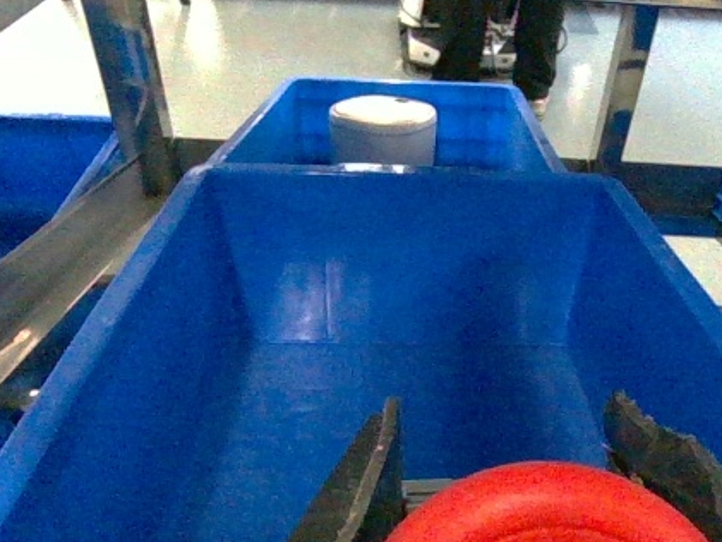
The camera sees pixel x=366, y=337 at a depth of sixty-five centimetres.
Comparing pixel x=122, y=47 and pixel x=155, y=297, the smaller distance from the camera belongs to pixel x=155, y=297.
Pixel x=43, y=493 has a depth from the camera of thirty centimetres.
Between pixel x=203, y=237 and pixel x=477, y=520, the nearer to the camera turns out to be pixel x=477, y=520.
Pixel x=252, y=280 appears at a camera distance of sixty-two centimetres.
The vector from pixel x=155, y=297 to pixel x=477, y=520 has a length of forty centimetres.
